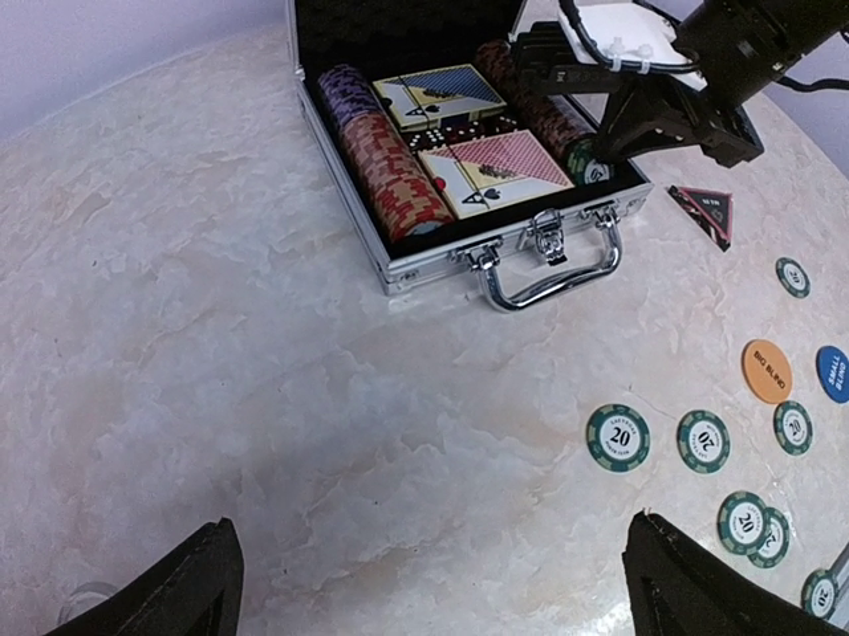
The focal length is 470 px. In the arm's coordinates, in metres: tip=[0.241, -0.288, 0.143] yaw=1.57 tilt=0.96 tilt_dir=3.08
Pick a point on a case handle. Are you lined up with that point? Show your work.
Case handle: at (484, 261)
Going straight down, the gripper lands at: (407, 553)
Error right in the picture ≈ 0.043 m
Error up in the picture ≈ 0.156 m
Picture right, in the arm's axes = (cos(yaw), sin(yaw)) = (cos(1.57), sin(1.57)) = (0.001, 1.000)
Picture up, in the arm's axes = (-sin(yaw), cos(yaw)) = (-1.000, 0.001)
Move = error right · picture right + error up · picture up = 0.043 · (0.001, 1.000) + 0.156 · (-1.000, 0.001) = (-0.156, 0.043) m
Target = tip + move = (0.241, -0.288) + (-0.156, 0.043) = (0.085, -0.245) m
Length of the move = √((-0.156)² + 0.043²) = 0.162 m
Lined up (within 0.02 m)? 0.162 ≥ 0.02, so no
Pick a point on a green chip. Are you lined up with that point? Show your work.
Green chip: at (617, 429)
Going straight down, the gripper lands at: (407, 553)
Error right in the picture ≈ 0.118 m
Error up in the picture ≈ 0.061 m
Picture right, in the arm's axes = (cos(yaw), sin(yaw)) = (cos(1.57), sin(1.57)) = (0.001, 1.000)
Picture up, in the arm's axes = (-sin(yaw), cos(yaw)) = (-1.000, 0.001)
Move = error right · picture right + error up · picture up = 0.118 · (0.001, 1.000) + 0.061 · (-1.000, 0.001) = (-0.061, 0.118) m
Target = tip + move = (0.241, -0.288) + (-0.061, 0.118) = (0.180, -0.170) m
Length of the move = √((-0.061)² + 0.118²) = 0.133 m
Lined up (within 0.02 m)? 0.133 ≥ 0.02, so no
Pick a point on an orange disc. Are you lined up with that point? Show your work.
Orange disc: at (767, 371)
Going straight down, the gripper lands at: (407, 553)
Error right in the picture ≈ 0.250 m
Error up in the picture ≈ 0.092 m
Picture right, in the arm's axes = (cos(yaw), sin(yaw)) = (cos(1.57), sin(1.57)) = (0.001, 1.000)
Picture up, in the arm's axes = (-sin(yaw), cos(yaw)) = (-1.000, 0.001)
Move = error right · picture right + error up · picture up = 0.250 · (0.001, 1.000) + 0.092 · (-1.000, 0.001) = (-0.092, 0.250) m
Target = tip + move = (0.241, -0.288) + (-0.092, 0.250) = (0.149, -0.038) m
Length of the move = √((-0.092)² + 0.250²) = 0.266 m
Lined up (within 0.02 m)? 0.266 ≥ 0.02, so no
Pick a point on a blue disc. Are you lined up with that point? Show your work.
Blue disc: at (832, 363)
Going straight down, the gripper lands at: (407, 553)
Error right in the picture ≈ 0.336 m
Error up in the picture ≈ 0.095 m
Picture right, in the arm's axes = (cos(yaw), sin(yaw)) = (cos(1.57), sin(1.57)) = (0.001, 1.000)
Picture up, in the arm's axes = (-sin(yaw), cos(yaw)) = (-1.000, 0.001)
Move = error right · picture right + error up · picture up = 0.336 · (0.001, 1.000) + 0.095 · (-1.000, 0.001) = (-0.095, 0.336) m
Target = tip + move = (0.241, -0.288) + (-0.095, 0.336) = (0.146, 0.048) m
Length of the move = √((-0.095)² + 0.336²) = 0.349 m
Lined up (within 0.02 m)? 0.349 ≥ 0.02, so no
